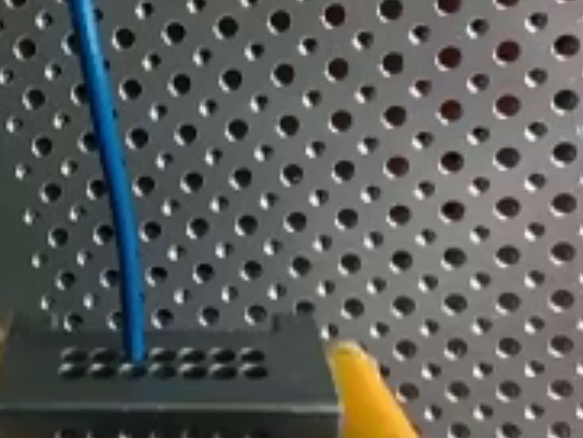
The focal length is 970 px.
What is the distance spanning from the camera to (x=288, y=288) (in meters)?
0.407

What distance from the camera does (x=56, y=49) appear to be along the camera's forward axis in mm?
373

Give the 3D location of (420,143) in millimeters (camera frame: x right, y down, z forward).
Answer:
(49, -29, 387)

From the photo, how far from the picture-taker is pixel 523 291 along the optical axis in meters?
0.405

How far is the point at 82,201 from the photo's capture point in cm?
39.5

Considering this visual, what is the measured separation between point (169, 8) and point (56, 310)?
5.54 inches

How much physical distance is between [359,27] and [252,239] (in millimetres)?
94

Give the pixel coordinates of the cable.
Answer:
(88,62)

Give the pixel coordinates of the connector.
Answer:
[156, 420]

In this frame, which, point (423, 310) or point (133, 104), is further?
point (423, 310)

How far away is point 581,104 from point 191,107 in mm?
144

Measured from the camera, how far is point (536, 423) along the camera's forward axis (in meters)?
0.426

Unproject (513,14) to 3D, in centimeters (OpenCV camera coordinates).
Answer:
(7.9, -7.3, 36.6)

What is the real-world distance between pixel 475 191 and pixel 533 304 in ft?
0.174

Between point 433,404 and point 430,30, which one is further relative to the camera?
point 433,404

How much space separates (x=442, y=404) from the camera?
42.4cm

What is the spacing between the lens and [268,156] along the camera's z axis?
0.389 m

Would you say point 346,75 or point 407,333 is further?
point 407,333

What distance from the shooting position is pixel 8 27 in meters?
0.370
